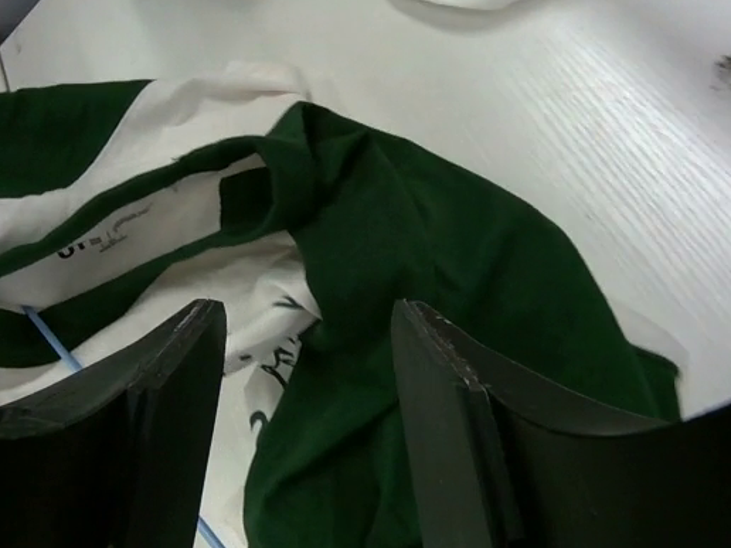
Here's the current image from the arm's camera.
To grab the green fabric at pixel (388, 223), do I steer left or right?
To reach the green fabric at pixel (388, 223), the hand has to go right.

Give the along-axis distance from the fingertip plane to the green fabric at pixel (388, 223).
Moving straight along its axis, the tool tip reaches the level of the green fabric at pixel (388, 223) after 7.3 centimetres.

